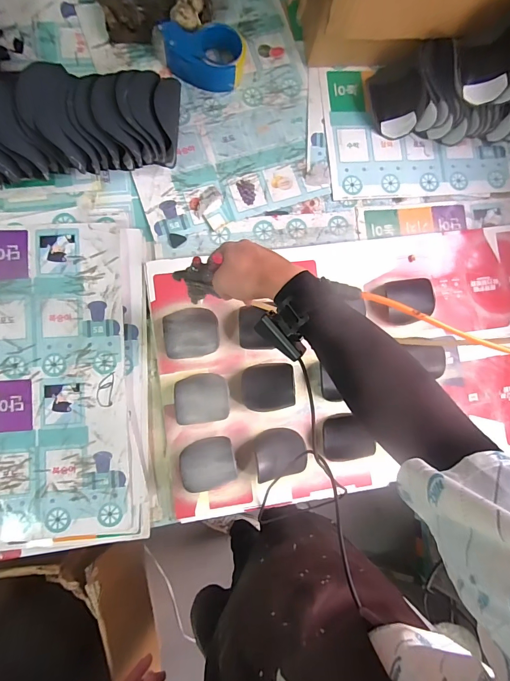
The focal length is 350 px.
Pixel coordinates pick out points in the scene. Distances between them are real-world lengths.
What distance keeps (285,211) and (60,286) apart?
437 mm

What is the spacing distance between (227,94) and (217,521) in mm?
1335

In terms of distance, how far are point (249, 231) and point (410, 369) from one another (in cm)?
43.0

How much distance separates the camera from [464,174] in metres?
0.749

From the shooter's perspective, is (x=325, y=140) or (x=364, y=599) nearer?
(x=364, y=599)

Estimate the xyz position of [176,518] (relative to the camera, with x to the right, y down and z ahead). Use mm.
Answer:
(-139, 312, 620)

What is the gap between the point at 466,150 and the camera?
749 mm

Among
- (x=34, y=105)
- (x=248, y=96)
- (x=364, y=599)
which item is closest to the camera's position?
(x=364, y=599)

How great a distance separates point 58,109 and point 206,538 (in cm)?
149.0

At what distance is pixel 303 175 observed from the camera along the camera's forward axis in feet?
2.300

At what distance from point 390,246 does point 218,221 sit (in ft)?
1.138

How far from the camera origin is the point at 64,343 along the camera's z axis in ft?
2.016

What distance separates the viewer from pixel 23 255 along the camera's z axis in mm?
618

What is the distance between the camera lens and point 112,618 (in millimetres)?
789

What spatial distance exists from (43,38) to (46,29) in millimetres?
18

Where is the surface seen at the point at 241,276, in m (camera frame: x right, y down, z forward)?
(-0.015, -0.075, 0.413)

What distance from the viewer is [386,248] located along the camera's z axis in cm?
70.8

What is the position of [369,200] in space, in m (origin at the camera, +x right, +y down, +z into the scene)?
(0.230, -0.280, 0.709)

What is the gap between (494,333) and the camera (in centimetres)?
72.1

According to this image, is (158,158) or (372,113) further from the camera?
(372,113)

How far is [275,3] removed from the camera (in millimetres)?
727

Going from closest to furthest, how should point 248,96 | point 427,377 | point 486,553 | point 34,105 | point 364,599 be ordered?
point 486,553 < point 427,377 < point 364,599 < point 34,105 < point 248,96

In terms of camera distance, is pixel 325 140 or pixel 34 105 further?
pixel 325 140
